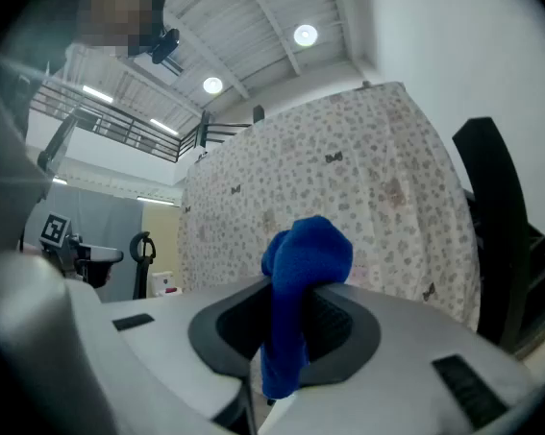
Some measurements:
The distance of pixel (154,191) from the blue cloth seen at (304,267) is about 4219 millimeters.
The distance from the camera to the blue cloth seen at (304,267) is 88 millimeters.
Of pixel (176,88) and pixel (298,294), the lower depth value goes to pixel (298,294).
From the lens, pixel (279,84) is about 3081 millimeters away.
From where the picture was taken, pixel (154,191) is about 3062 millimeters away.
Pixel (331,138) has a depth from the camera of 632 millimeters.
